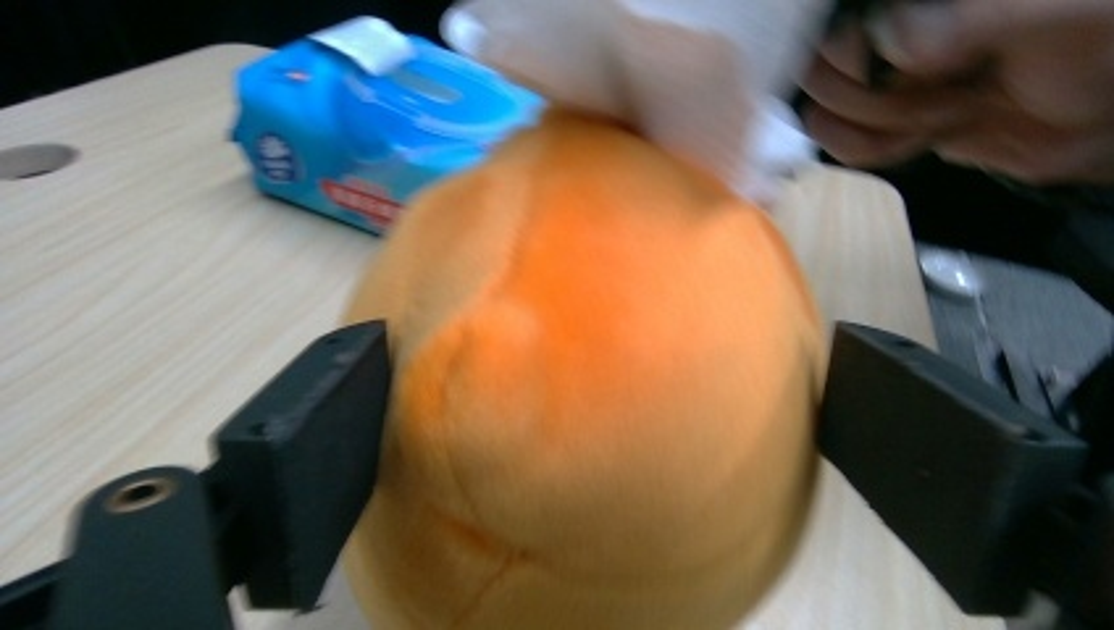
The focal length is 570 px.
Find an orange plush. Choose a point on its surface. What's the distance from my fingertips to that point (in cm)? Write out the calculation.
Where the fingertips would meet: pixel (605, 353), depth: about 11.4 cm
Orange plush: pixel (587, 290), depth: about 9.2 cm
Ahead = object depth - fingertip depth = 9.2 - 11.4 = -2.2 cm
Right of the fingertips: about -0.5 cm
Down from the fingertips: about -1.2 cm
Straight-line distance = sqrt(ahead^2 + right^2 + down^2) = sqrt((-2.2)^2 + (-0.5)^2 + (-1.2)^2) = 2.6 cm
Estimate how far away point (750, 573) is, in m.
0.088
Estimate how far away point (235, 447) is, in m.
0.060
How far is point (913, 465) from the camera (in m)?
0.078
